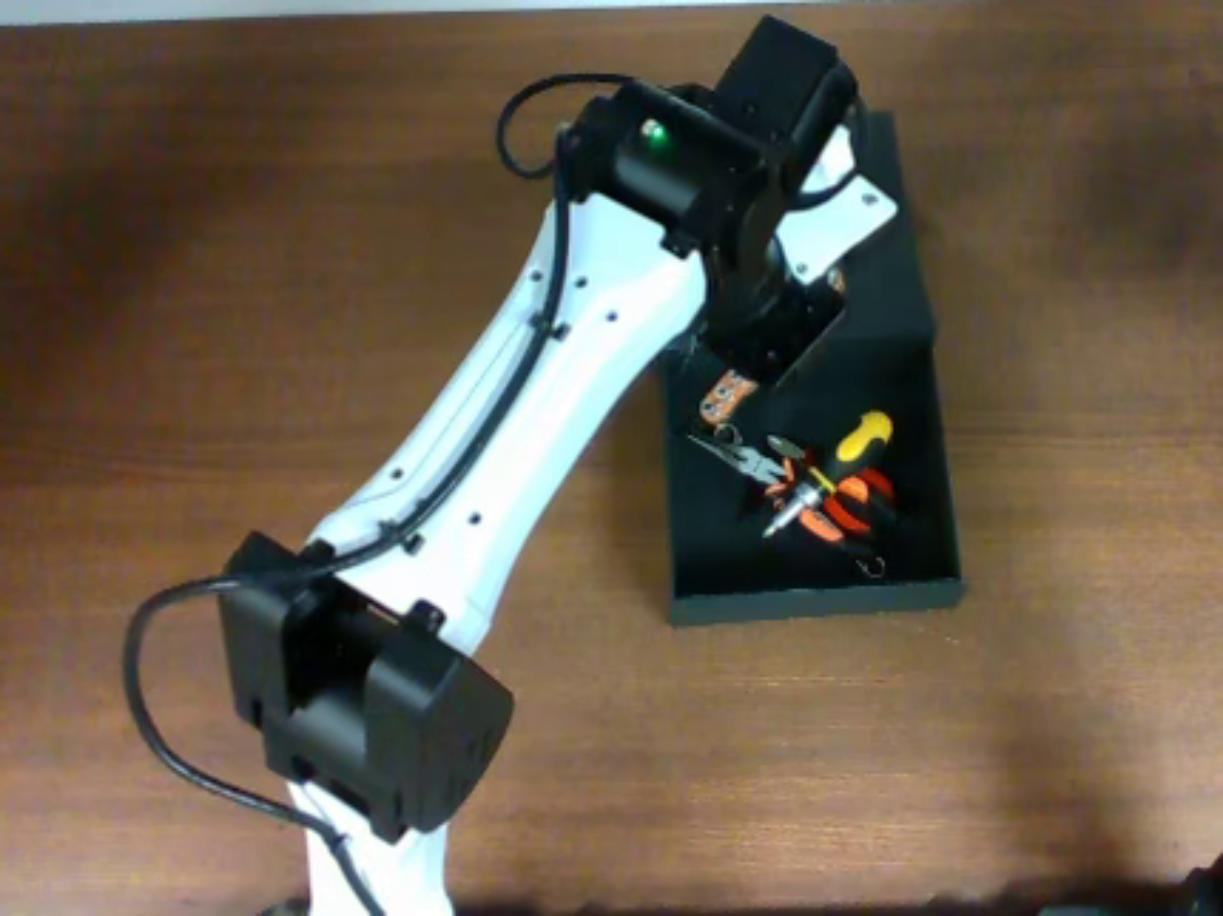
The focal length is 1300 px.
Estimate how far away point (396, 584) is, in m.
0.450
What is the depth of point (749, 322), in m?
0.662
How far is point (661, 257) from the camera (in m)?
0.495
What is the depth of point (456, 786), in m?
0.505
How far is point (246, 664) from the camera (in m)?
0.478
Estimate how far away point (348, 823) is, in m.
0.534
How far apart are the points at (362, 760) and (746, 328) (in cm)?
28.9
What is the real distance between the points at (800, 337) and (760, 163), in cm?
16.7
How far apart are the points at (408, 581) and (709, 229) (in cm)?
17.3
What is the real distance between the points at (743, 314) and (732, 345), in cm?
3.7
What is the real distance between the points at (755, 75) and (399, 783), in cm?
33.0
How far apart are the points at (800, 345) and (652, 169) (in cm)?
18.8
